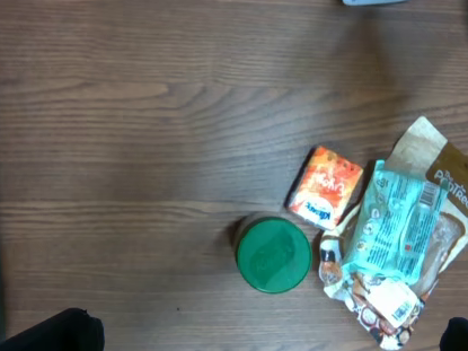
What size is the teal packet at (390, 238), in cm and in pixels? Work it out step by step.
True size ≈ 10.7 cm
Endpoints: (378, 276), (412, 176)
Size in the image = √((412 − 378)² + (276 − 176)²) = 106 px
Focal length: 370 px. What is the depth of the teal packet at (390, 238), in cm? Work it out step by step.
Distance from the camera = focal length × true size ÷ size in the image = 370 × 10.7 ÷ 106 = 37.3 cm
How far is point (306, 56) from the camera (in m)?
0.398
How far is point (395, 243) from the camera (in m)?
0.369
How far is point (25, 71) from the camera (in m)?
0.364
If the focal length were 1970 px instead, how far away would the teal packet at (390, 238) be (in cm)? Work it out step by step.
Distance from the camera = focal length × true size ÷ size in the image = 1970 × 10.7 ÷ 106 = 198.9 cm
